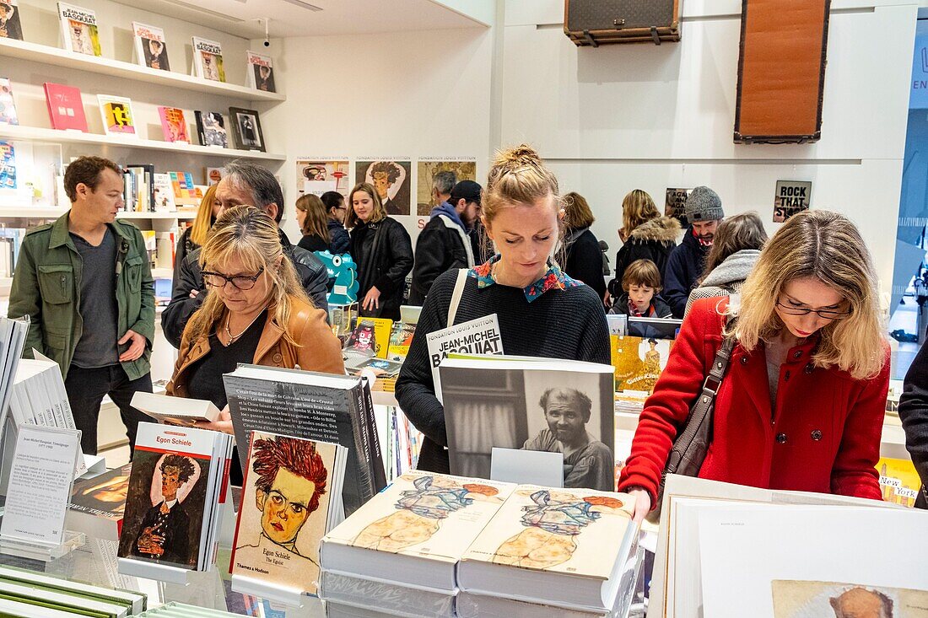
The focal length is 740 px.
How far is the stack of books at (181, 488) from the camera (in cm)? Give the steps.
Edge pixels: (188, 427), (165, 565)
Real span ~ 22.4 cm
Span in the image = sqrt((188 - 165)**2 + (565 - 427)**2) = 140 px
Distance from the camera = focal length * real span / span in the image = 740 * 22.4 / 140 = 118.4 cm
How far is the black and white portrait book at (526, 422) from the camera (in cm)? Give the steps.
Edge pixels: (445, 422), (614, 422)
Real span ~ 27.3 cm
Span in the image = 614 - 445 = 169 px
Distance from the camera = focal length * real span / span in the image = 740 * 27.3 / 169 = 119.5 cm
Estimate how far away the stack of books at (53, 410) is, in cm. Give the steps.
Edge pixels: (20, 359), (78, 477)
Real span ~ 27.5 cm
Span in the image = sqrt((78 - 20)**2 + (477 - 359)**2) = 131 px
Distance from the camera = focal length * real span / span in the image = 740 * 27.5 / 131 = 155.3 cm
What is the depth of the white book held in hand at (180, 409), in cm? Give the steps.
Edge pixels: (129, 403), (218, 416)
Real span ~ 16.5 cm
Span in the image = sqrt((218 - 129)**2 + (416 - 403)**2) = 90 px
Distance from the camera = focal length * real span / span in the image = 740 * 16.5 / 90 = 135.7 cm
